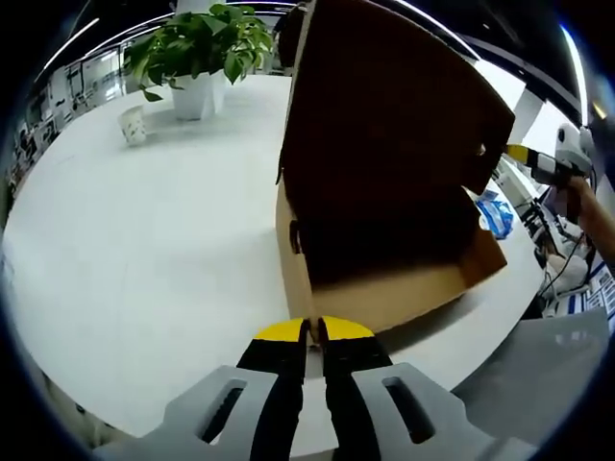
In camera coordinates, point (264, 176) has a depth of 31.0 cm.
In camera coordinates, point (319, 398) has a depth of 14.9 cm.
The estimated depth of point (187, 124) from the camera is 37.5 cm.
The distance between the lens and point (256, 266) is 22.0 cm.
The real-world distance between point (264, 176) and point (319, 398) is approximately 31.0 cm.
In this photo, of point (476, 218) and point (276, 316), the more distant one is point (476, 218).
